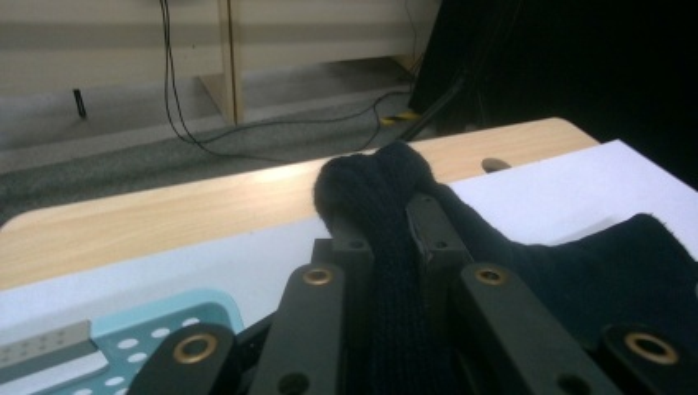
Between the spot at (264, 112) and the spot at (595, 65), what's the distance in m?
About 1.29 m, straight-line.
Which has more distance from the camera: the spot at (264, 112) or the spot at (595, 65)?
Looks like the spot at (264, 112).
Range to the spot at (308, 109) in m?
Roughly 1.71 m from the viewpoint.
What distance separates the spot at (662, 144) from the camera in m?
About 1.07 m from the camera.
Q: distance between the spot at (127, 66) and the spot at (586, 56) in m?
Straight line: 1.53 m.
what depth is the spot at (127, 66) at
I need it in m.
Roughly 1.15 m from the viewpoint.
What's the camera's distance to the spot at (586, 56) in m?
1.20 m, roughly.
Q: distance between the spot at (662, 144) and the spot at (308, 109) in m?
I'd say 1.34 m.
